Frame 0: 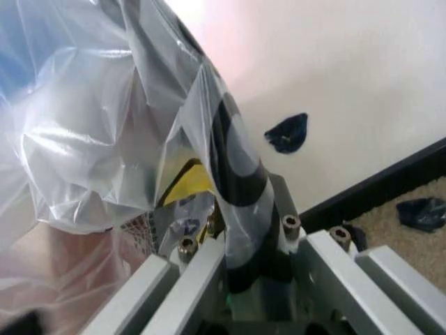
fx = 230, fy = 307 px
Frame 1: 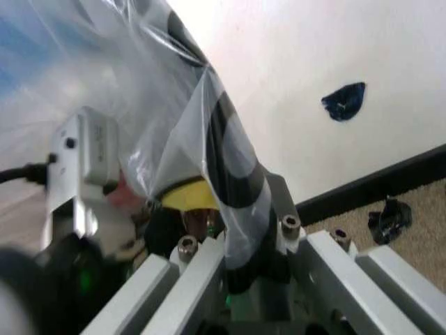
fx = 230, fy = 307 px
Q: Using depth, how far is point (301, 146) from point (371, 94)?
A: Approximately 131 mm.
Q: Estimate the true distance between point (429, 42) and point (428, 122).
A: Approximately 99 mm.
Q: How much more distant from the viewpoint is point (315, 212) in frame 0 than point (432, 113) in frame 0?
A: Approximately 102 mm.
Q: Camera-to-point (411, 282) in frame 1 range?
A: Approximately 63 mm.
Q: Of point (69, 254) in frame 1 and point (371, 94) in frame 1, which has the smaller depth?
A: Point (69, 254) in frame 1.
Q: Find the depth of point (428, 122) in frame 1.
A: Approximately 367 mm.
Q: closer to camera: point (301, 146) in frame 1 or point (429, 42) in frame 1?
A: Point (429, 42) in frame 1.
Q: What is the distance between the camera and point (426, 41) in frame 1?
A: Approximately 323 mm.
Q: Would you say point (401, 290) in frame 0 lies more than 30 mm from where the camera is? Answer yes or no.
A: Yes.
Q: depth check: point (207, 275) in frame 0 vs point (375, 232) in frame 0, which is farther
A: Point (375, 232) in frame 0.
